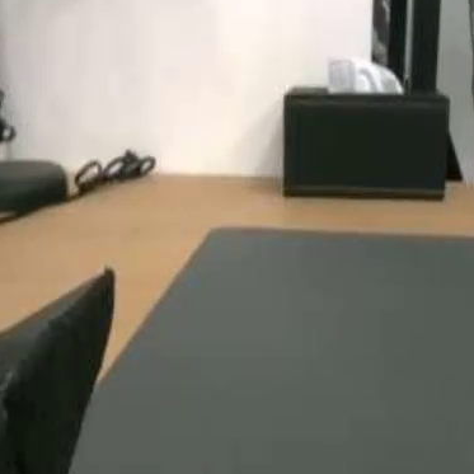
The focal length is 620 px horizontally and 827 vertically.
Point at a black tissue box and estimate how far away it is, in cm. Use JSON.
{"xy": [355, 145], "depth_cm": 76.0}
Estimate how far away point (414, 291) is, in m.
0.507
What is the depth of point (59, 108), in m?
0.900
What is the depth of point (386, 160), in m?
0.763
